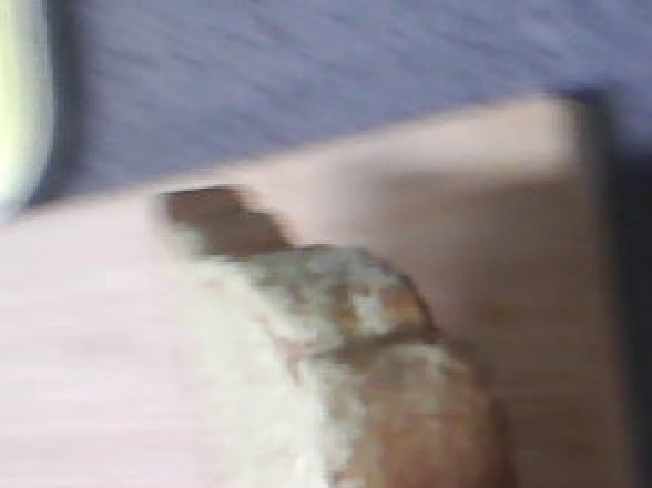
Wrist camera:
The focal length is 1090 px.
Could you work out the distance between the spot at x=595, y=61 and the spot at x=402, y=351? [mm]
about 150mm
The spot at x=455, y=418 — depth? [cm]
about 10.4cm
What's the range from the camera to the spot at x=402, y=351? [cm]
about 10.8cm
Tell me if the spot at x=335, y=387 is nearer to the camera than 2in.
no
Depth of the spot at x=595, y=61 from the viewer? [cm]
about 23.9cm
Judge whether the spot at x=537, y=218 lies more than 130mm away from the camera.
yes
